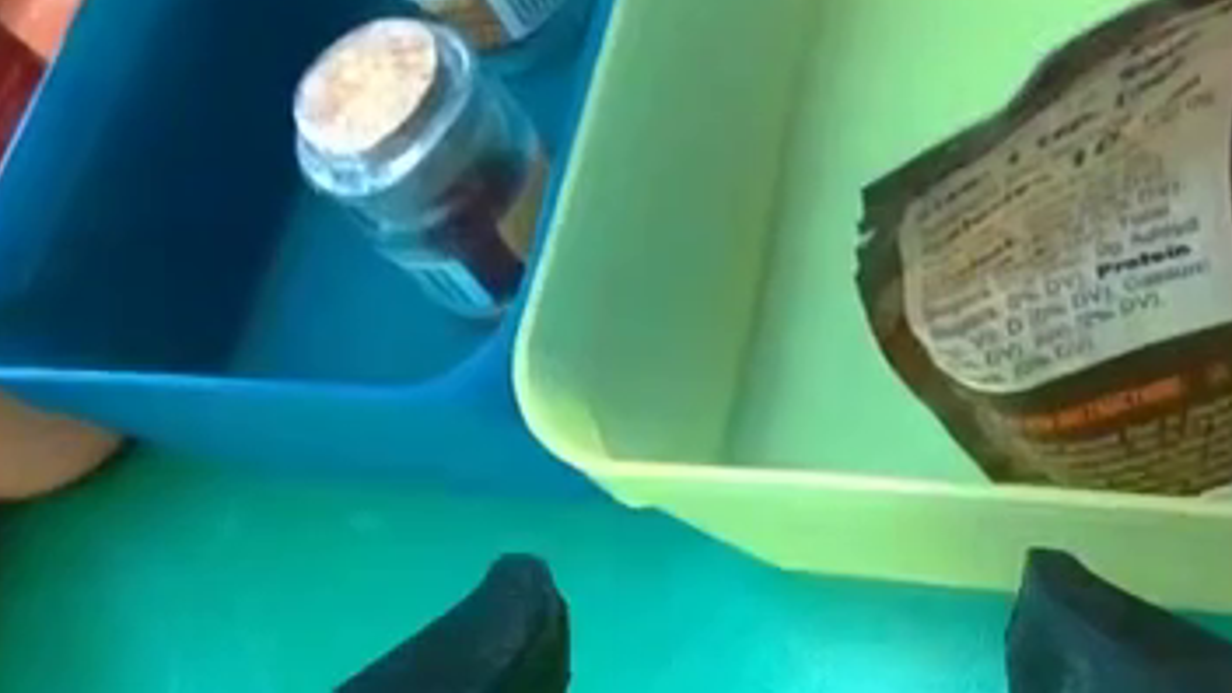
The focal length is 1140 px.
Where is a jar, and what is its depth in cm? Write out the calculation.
Pixel: (414, 138)
Edges: (368, 230), (503, 87)
Size in the image = √((503 - 368)² + (230 - 87)²) = 197 px
Real size ≈ 4.0 cm
Distance from the camera = focal length · real size / size in the image = 1140 · 4.0 / 197 = 23.1 cm
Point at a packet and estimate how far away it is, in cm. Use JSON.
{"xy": [1125, 250], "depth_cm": 15.3}
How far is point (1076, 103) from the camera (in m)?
0.12
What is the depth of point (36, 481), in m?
0.28
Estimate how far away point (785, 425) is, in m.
0.23
